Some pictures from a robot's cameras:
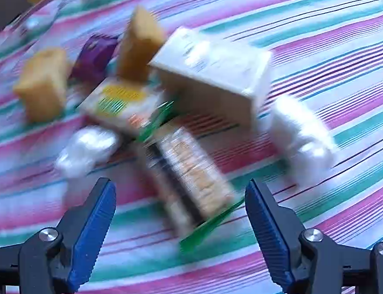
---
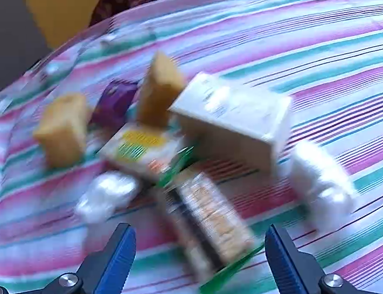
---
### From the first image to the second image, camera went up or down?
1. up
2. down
1

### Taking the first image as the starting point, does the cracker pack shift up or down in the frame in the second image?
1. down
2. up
1

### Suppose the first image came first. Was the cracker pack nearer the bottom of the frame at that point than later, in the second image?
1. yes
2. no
2

